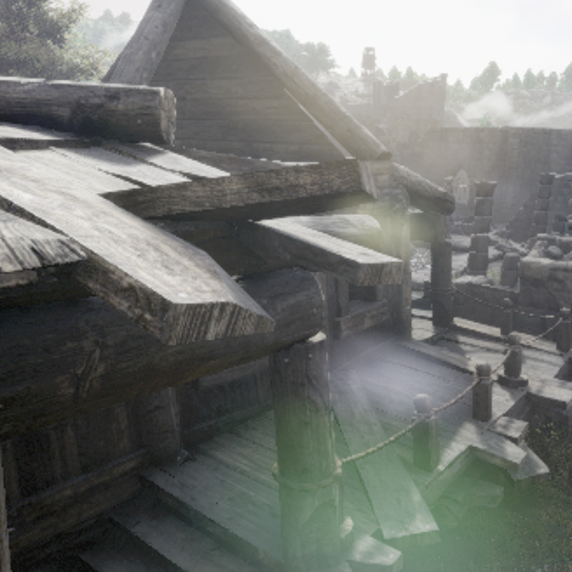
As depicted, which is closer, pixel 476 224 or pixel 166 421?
pixel 166 421

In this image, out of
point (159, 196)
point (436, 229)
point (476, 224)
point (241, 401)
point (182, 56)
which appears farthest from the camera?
point (476, 224)

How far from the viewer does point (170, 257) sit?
2.15 meters

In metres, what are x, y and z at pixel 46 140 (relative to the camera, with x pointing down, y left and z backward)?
(-0.95, 1.52, -4.01)

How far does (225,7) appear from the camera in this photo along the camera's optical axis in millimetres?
9911

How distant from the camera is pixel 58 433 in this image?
5.11m

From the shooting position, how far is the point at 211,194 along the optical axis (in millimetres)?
2538

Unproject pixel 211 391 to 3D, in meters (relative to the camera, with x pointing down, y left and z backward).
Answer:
(1.16, 0.76, -6.39)

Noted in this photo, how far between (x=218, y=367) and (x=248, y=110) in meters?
7.53

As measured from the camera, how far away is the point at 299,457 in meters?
4.05

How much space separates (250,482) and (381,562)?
5.29 ft

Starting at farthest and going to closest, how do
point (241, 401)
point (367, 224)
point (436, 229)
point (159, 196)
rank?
point (436, 229)
point (241, 401)
point (367, 224)
point (159, 196)

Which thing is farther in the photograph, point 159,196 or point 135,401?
point 135,401

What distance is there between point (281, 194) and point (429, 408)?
150 inches

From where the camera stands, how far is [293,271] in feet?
12.8

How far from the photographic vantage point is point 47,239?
1.98 metres

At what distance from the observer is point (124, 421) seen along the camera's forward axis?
5538 mm

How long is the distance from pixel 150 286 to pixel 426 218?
9239 millimetres

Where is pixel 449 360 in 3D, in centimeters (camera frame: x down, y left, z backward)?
(119, -263, -862)

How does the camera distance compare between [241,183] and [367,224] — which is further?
[367,224]

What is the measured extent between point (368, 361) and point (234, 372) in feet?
9.26

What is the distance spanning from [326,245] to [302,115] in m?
6.94

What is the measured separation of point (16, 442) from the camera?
486 centimetres
